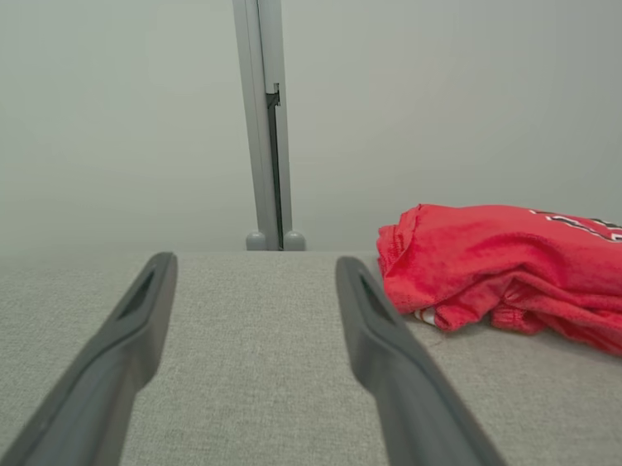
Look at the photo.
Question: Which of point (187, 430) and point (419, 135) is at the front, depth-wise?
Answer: point (187, 430)

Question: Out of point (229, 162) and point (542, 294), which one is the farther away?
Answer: point (229, 162)

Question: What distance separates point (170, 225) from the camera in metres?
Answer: 0.760 meters

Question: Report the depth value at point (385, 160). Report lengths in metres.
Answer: 0.686 meters

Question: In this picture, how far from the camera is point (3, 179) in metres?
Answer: 0.732 meters

